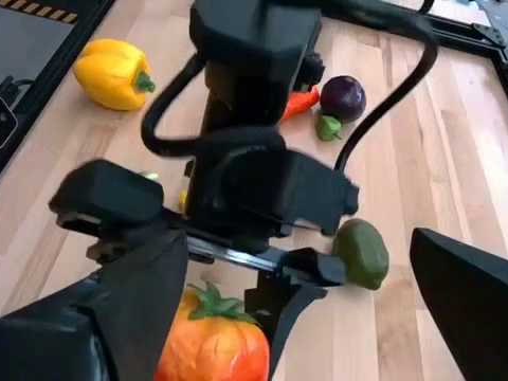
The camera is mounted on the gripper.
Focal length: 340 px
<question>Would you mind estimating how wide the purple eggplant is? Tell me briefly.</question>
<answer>It's about 6.5 cm across.</answer>
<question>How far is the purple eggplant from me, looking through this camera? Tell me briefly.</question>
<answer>I'd estimate 47.8 cm.</answer>
